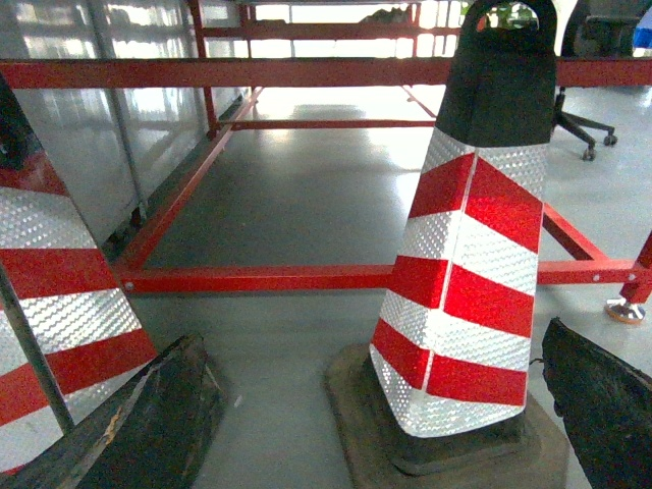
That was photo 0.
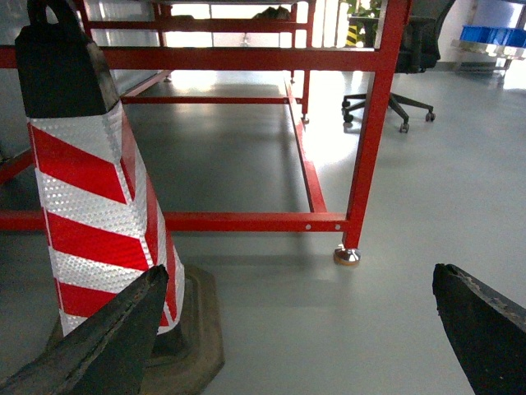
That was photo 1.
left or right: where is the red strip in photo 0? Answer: Right.
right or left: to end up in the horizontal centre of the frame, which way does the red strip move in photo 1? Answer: Right.
